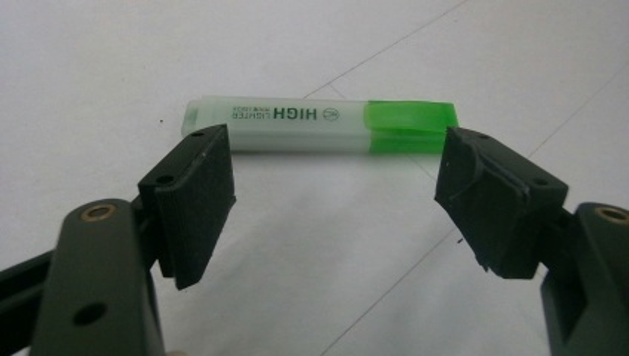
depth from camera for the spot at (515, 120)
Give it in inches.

About 6.3 inches.

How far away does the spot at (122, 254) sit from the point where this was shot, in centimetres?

About 6.2 centimetres.

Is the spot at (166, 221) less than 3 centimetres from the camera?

Nope.

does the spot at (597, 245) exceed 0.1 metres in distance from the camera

Nope.

